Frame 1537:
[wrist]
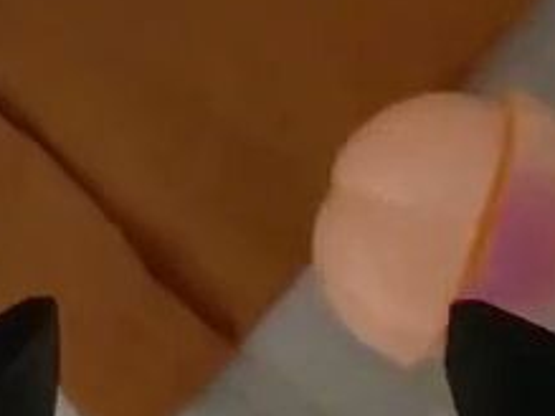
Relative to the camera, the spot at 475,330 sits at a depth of 11 centimeters.
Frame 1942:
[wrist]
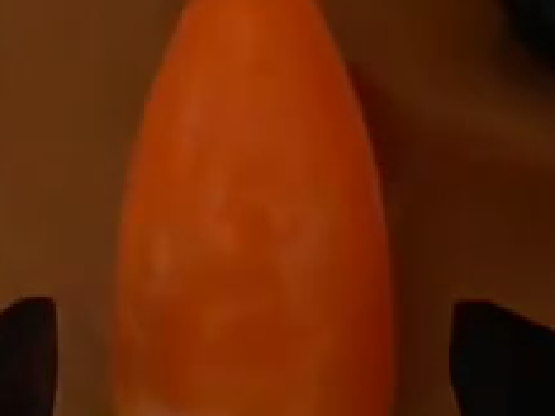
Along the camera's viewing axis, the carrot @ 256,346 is 10 centimeters out.
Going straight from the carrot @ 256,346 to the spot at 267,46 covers 4 centimeters.
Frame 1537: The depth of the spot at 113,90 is 20 centimeters.
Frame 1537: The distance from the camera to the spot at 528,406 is 9 centimeters.
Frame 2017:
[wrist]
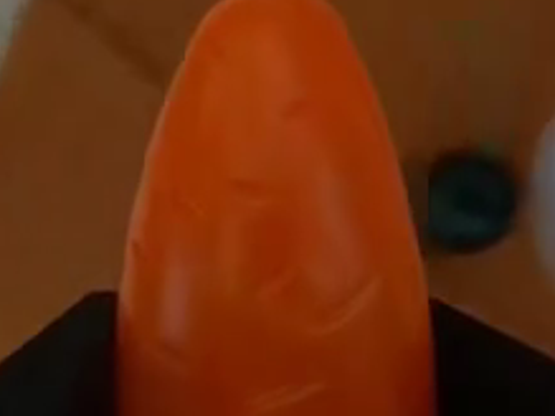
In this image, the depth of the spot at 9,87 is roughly 22 centimeters.
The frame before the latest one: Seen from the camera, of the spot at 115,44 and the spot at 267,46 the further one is the spot at 115,44.
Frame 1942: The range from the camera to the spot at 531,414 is 9 centimeters.
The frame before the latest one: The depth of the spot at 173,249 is 10 centimeters.
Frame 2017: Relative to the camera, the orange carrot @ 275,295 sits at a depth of 8 centimeters.
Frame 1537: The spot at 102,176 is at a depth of 21 centimeters.
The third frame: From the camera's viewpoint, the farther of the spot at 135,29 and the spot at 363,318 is the spot at 135,29.
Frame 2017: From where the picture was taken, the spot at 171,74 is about 21 centimeters away.
